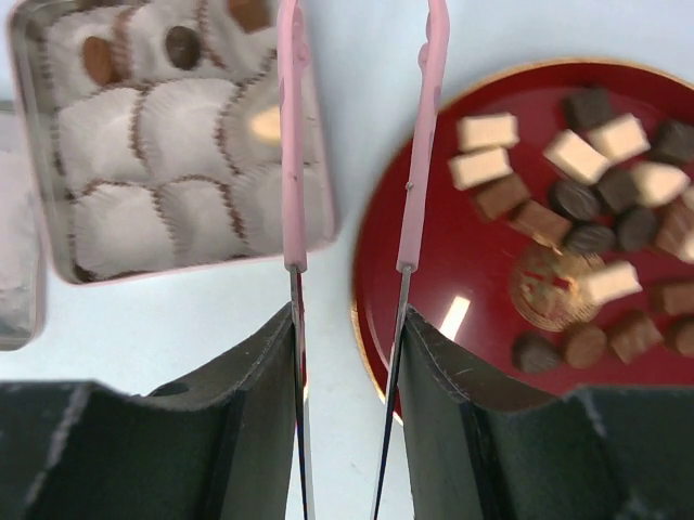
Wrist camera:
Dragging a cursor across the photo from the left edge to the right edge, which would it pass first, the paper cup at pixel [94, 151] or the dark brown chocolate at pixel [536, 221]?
the paper cup
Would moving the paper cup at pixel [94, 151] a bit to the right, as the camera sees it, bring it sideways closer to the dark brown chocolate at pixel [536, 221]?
yes
